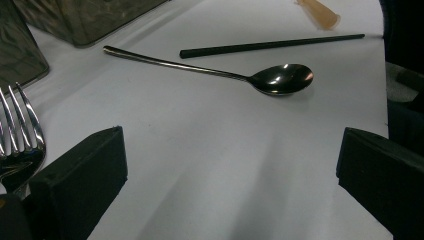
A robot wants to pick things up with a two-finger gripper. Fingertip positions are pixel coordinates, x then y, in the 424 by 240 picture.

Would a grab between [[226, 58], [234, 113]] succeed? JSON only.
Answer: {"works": false, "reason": "misses"}

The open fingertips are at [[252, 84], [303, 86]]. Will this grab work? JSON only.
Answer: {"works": false, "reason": "slips"}

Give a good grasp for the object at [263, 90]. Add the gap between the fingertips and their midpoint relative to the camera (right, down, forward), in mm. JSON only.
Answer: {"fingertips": [[274, 61], [292, 115]], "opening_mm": 68, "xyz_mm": [62, -30, 190]}

